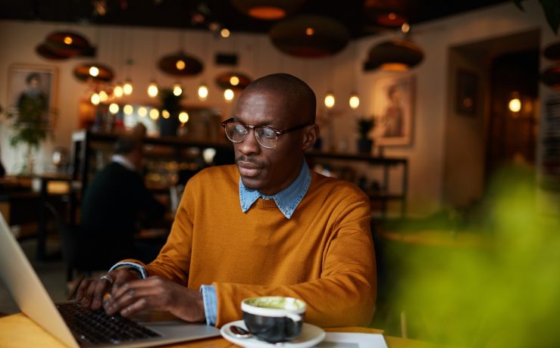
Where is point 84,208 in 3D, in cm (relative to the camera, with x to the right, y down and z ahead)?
(-154, 27, 424)

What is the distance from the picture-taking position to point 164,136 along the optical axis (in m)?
5.43

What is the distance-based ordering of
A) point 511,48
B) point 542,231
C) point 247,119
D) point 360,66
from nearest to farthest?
point 542,231 < point 247,119 < point 511,48 < point 360,66

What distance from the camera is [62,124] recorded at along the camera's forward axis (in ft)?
33.8

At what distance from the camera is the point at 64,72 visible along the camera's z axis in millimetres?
10293

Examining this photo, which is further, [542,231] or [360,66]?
[360,66]

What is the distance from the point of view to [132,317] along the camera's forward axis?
40.9 inches

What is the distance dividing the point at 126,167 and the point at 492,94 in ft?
23.4

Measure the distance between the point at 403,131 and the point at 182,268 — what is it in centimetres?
808

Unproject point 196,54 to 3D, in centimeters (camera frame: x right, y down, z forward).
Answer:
(-162, -232, 1044)

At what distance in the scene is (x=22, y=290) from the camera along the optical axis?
954 millimetres

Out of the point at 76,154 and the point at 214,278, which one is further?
the point at 76,154

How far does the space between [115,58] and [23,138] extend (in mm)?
2311

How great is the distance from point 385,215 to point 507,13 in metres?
4.28

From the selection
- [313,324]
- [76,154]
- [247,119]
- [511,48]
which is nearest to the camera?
[313,324]

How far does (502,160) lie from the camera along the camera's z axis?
911 centimetres

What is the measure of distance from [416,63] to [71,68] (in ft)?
25.4

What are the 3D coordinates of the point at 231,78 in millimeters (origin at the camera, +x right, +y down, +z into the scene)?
(-601, -1187, 6645)

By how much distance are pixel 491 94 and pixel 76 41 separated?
7078 millimetres

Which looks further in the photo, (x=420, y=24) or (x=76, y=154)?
(x=420, y=24)

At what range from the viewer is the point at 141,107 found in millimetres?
10301

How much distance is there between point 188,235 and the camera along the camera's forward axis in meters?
1.48

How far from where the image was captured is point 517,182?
654 mm
